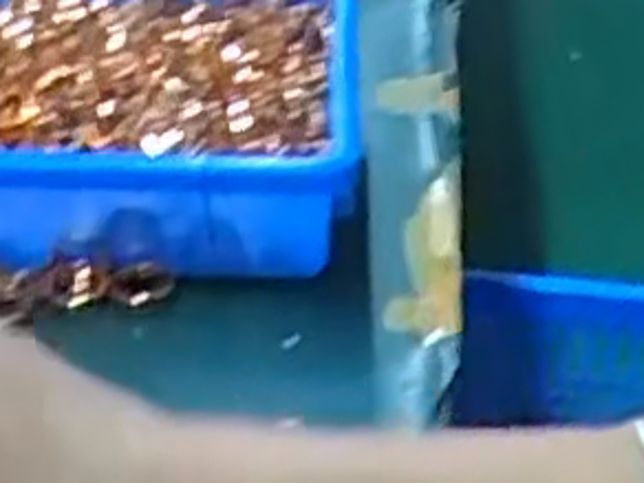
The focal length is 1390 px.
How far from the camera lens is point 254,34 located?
0.729 m

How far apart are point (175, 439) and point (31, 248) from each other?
0.223m

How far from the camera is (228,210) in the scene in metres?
0.567

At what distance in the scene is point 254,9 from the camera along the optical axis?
0.740 metres

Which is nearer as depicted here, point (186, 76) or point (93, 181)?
point (93, 181)

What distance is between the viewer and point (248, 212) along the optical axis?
0.571 metres

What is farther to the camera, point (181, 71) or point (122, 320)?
point (181, 71)

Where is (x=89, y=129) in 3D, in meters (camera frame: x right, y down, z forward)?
(-0.111, -0.054, 0.659)

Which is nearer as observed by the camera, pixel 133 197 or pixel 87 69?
pixel 133 197

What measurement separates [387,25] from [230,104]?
174mm

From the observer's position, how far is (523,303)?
1131 mm

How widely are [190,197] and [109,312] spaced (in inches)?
2.31

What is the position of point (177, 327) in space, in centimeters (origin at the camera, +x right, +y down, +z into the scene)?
(-6.0, 3.6, 57.4)

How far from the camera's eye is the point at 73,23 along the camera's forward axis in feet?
2.292

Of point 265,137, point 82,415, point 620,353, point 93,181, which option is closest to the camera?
point 82,415

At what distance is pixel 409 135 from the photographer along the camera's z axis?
71.4 cm

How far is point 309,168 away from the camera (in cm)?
57.5

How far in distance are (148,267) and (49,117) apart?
0.116 m

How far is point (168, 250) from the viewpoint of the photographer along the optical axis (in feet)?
1.921

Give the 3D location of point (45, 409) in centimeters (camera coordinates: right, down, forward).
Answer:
(-7.3, 4.5, 36.5)

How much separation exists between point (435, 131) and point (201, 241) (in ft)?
0.622

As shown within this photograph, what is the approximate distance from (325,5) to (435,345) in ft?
0.873

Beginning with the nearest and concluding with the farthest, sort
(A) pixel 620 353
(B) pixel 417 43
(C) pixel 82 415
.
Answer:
(C) pixel 82 415 → (B) pixel 417 43 → (A) pixel 620 353
